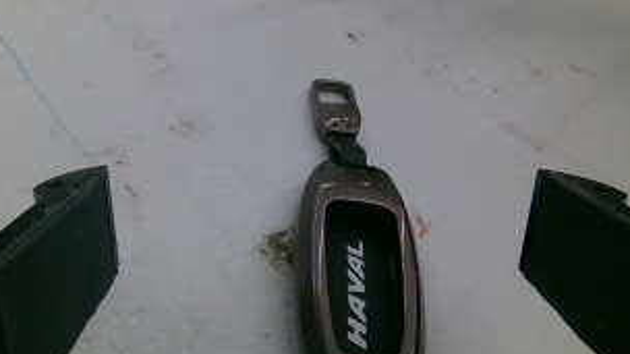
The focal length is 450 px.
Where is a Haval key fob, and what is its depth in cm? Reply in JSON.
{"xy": [357, 266], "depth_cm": 15.3}
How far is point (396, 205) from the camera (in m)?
0.163
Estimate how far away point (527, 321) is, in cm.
16.0
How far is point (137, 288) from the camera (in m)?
0.149
